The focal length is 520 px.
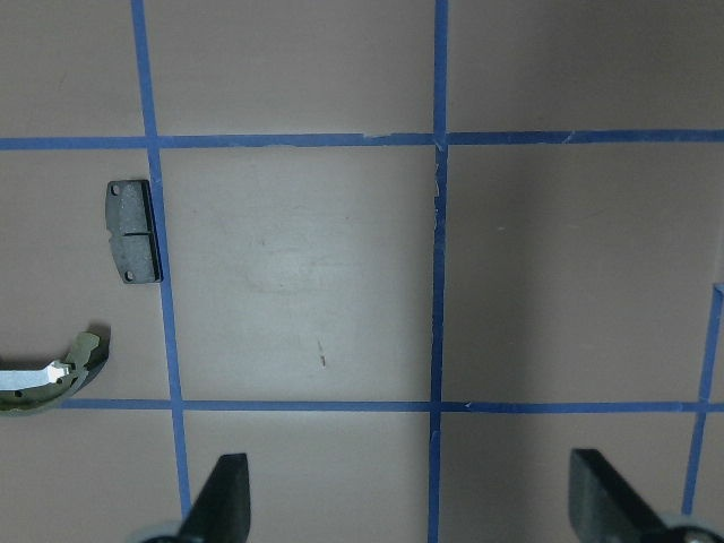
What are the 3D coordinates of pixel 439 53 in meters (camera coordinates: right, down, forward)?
(0.059, -0.174, 0.415)

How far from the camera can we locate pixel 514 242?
0.447m

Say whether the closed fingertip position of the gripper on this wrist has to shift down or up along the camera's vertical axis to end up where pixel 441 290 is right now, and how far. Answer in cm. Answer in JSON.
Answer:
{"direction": "up", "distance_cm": 4.3}

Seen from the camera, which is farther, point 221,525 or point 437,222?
point 437,222

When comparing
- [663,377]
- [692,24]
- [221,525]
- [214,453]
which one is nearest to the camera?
[221,525]

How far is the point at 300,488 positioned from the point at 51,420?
24.6 centimetres

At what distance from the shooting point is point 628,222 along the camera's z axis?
17.31 inches

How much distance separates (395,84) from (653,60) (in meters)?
0.203

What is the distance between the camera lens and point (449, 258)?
0.452 metres

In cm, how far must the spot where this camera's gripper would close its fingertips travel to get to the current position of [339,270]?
30.5

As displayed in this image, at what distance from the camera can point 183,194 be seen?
1.464 feet

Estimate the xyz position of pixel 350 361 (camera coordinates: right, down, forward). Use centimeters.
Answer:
(-1.4, 8.0, 47.6)

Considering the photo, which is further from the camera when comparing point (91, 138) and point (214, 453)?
point (214, 453)

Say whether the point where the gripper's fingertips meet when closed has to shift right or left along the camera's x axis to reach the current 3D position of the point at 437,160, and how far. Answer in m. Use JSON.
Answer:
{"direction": "right", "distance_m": 0.047}

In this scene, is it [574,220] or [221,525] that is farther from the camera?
[574,220]

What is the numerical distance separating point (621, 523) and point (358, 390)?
37.6cm

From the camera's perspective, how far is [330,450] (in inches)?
19.54

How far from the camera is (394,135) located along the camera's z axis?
43.0 centimetres

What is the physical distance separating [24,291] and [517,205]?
441 mm

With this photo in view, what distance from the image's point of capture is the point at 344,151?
17.09 inches

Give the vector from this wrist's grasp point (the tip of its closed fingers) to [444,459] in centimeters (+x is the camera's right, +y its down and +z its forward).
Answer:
(6.2, 11.8, 33.5)

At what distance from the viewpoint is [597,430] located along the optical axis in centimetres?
48.3

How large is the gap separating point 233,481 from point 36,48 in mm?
442

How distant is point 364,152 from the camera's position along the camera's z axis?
1.423 feet

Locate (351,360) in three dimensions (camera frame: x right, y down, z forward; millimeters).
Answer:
(-13, 79, 476)

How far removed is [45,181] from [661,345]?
0.553 m

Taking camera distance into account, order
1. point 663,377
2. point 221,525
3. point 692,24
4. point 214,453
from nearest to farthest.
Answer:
point 221,525 → point 692,24 → point 663,377 → point 214,453
